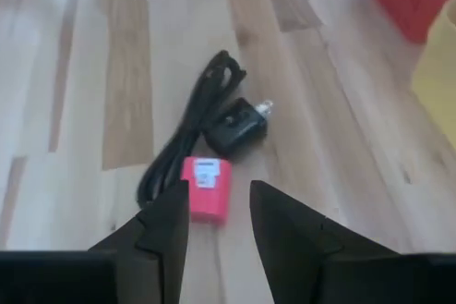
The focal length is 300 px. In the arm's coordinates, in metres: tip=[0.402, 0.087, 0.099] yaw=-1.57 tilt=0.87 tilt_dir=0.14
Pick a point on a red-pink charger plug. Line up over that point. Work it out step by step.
Red-pink charger plug: at (206, 171)
Where the gripper would land: (233, 244)
Gap right in the picture ~ -0.014 m
Gap up in the picture ~ 0.041 m
Picture right, in the arm's axes = (cos(yaw), sin(yaw)) = (cos(-1.57), sin(-1.57)) = (0.001, -1.000)
Picture up, in the arm's axes = (-sin(yaw), cos(yaw)) = (1.000, 0.001)
Move = gap right * picture right + gap up * picture up = -0.014 * (0.001, -1.000) + 0.041 * (1.000, 0.001) = (0.041, 0.014) m
New position = tip + move = (0.402, 0.087) + (0.041, 0.014) = (0.443, 0.101) m
Length of the move = sqrt(0.041**2 + 0.014**2) = 0.043 m
Already lined up (within 0.02 m)? 0.043 >= 0.02, so no
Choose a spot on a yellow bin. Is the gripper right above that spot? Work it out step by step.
Yellow bin: at (450, 74)
Where the gripper would land: (233, 244)
Gap right in the picture ~ 0.150 m
Gap up in the picture ~ 0.096 m
Picture right, in the arm's axes = (cos(yaw), sin(yaw)) = (cos(-1.57), sin(-1.57)) = (0.001, -1.000)
Picture up, in the arm's axes = (-sin(yaw), cos(yaw)) = (1.000, 0.001)
Move = gap right * picture right + gap up * picture up = 0.150 * (0.001, -1.000) + 0.096 * (1.000, 0.001) = (0.096, -0.150) m
New position = tip + move = (0.402, 0.087) + (0.096, -0.150) = (0.498, -0.063) m
Length of the move = sqrt(0.096**2 + (-0.150)**2) = 0.178 m
Lined up (within 0.02 m)? 0.178 >= 0.02, so no
